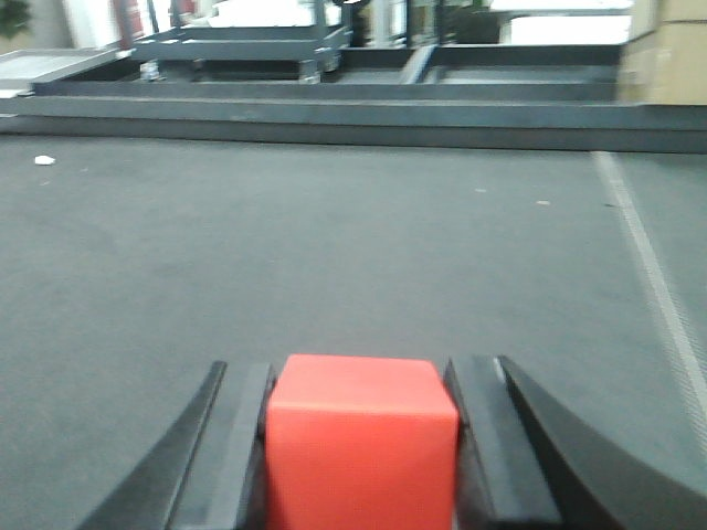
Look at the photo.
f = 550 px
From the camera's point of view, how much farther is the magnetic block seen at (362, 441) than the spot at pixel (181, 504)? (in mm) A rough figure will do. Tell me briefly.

It's 20 millimetres farther away.

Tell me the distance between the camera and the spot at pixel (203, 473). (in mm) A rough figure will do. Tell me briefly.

It's roughly 78 millimetres from the lens.

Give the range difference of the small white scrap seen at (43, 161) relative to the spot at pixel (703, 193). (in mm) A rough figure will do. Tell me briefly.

It's 248 millimetres farther away.

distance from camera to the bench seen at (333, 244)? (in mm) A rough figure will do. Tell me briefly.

711 millimetres.

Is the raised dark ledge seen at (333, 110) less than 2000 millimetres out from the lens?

yep

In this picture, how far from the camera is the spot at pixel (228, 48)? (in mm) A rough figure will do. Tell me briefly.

About 1691 millimetres.

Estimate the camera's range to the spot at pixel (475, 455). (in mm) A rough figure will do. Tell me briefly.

The camera is 83 millimetres from the spot at pixel (475, 455).

